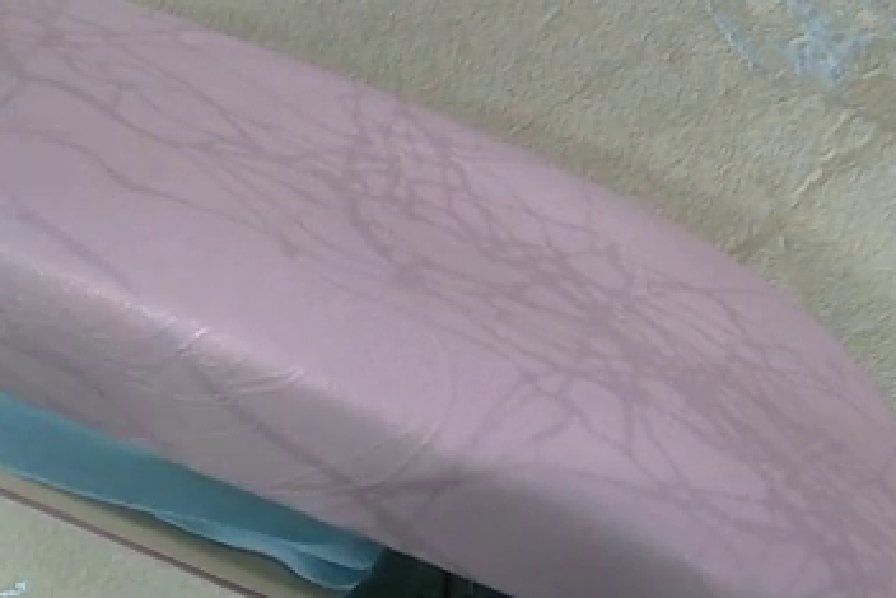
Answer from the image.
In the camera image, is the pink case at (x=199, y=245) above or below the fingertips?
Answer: Above.
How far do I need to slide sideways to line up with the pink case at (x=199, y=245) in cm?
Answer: Left 1.7 centimeters.
